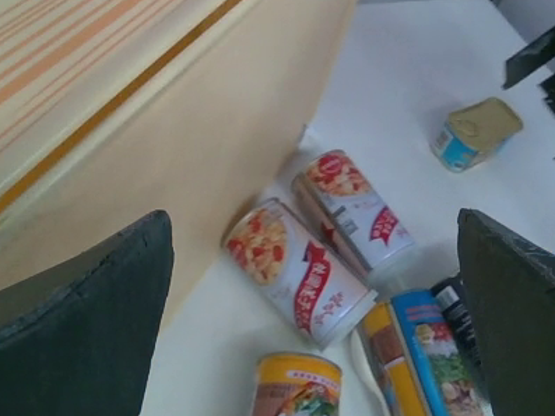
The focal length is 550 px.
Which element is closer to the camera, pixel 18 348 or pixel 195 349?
pixel 18 348

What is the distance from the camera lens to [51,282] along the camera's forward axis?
101mm

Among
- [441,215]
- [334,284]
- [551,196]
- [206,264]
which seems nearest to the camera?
[334,284]

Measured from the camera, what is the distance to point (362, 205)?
1.570ft

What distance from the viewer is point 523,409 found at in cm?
10.2

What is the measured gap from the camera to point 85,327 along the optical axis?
0.099 metres

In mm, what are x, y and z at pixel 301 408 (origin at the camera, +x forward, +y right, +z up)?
(374, 17, -133)

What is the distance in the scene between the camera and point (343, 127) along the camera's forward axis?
617 millimetres

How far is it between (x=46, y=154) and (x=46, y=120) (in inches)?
0.44

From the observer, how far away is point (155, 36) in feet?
0.612

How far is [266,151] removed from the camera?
432 mm

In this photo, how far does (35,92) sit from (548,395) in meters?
0.152

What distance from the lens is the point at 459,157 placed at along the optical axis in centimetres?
59.1

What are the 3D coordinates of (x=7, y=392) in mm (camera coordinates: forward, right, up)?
(76, -35, -24)

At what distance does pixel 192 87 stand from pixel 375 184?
15.55 inches

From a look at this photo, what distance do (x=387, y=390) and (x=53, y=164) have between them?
0.346 m

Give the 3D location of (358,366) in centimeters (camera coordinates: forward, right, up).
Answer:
(45.5, 6.7, -13.0)

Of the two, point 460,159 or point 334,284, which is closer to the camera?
point 334,284

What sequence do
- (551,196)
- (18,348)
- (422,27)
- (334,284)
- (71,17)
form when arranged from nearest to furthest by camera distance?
(18,348) → (71,17) → (334,284) → (551,196) → (422,27)

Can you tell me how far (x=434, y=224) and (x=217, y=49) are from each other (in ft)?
1.343

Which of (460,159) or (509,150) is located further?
(509,150)

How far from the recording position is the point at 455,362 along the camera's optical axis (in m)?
0.422

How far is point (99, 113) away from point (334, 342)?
0.324m
